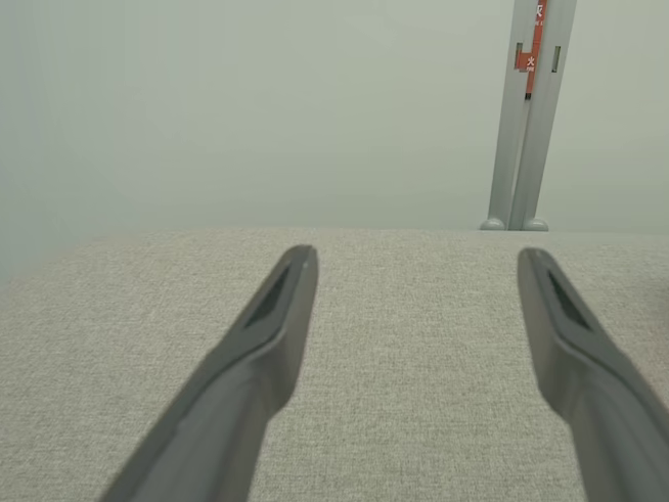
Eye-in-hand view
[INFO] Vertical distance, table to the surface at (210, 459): 15.4 centimetres
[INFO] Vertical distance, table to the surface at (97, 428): 0.0 centimetres
